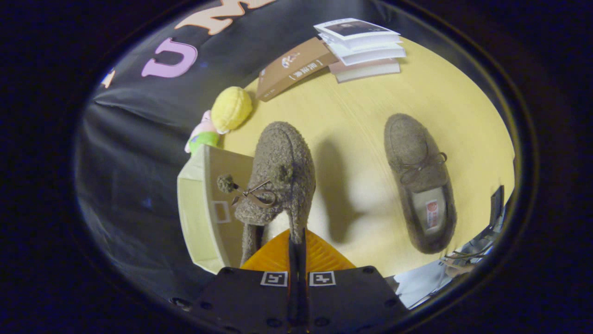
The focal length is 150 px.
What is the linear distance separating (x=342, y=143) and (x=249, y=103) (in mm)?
357

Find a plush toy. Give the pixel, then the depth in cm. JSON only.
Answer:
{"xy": [222, 118], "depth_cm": 41.5}

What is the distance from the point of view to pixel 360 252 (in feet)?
0.764

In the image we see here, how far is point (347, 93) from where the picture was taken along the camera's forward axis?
0.986 ft

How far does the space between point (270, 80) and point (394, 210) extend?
20.12 inches

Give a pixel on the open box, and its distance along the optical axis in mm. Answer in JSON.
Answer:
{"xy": [199, 208], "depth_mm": 341}

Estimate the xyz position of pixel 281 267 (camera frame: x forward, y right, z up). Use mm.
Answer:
(77, -12, -68)

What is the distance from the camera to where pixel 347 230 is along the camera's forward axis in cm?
25.5

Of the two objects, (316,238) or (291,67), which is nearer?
(316,238)

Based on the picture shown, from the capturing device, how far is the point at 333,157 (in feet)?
0.969

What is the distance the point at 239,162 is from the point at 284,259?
0.259 meters

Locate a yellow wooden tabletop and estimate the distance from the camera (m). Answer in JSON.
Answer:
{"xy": [371, 116], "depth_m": 0.265}

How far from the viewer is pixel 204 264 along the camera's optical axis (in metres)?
0.237

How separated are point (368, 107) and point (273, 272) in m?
0.339

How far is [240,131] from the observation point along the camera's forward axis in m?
0.491

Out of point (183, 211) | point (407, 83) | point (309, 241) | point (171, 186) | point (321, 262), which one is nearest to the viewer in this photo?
point (321, 262)

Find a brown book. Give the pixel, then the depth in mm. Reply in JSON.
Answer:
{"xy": [293, 69], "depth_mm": 319}

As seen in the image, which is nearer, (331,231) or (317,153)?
(331,231)

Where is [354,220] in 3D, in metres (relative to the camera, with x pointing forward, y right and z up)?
(0.252, 0.097, -0.098)

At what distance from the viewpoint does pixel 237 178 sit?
28.0cm

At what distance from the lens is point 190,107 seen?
675 mm
